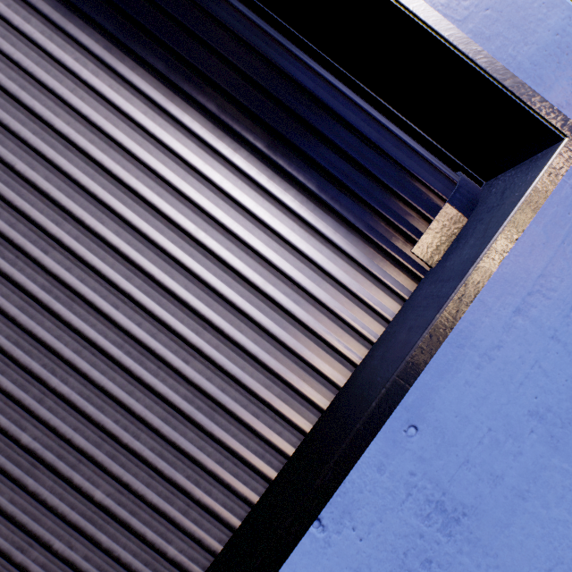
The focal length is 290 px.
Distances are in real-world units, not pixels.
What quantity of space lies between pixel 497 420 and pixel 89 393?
1735mm

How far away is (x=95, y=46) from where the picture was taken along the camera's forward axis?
142 cm

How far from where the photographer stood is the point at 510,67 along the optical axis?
3.82ft

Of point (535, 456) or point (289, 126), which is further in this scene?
point (289, 126)

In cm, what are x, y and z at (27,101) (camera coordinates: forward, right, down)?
(139, -126, -90)

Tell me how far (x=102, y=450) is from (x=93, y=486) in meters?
0.17

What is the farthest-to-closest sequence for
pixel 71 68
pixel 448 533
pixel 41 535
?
pixel 71 68
pixel 41 535
pixel 448 533

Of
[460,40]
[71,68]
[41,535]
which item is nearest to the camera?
[460,40]

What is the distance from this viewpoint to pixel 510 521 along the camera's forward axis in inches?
42.1

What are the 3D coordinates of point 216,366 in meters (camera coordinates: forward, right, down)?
(1.37, -0.33, 0.39)

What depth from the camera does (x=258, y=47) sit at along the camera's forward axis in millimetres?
1469

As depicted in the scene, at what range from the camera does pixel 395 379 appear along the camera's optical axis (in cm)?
107

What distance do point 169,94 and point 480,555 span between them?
2373mm

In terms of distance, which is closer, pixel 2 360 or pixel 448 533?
pixel 448 533

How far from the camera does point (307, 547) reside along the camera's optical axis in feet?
3.37

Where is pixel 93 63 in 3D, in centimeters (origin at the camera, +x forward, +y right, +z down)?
(141, -95, -110)

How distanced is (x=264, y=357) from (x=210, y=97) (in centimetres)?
132

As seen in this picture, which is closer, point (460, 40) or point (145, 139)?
point (460, 40)

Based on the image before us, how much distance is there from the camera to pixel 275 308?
140 centimetres

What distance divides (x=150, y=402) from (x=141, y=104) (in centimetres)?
145

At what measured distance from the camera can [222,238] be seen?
4.60ft

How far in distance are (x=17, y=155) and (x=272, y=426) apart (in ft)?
5.86

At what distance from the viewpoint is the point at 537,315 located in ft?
3.66
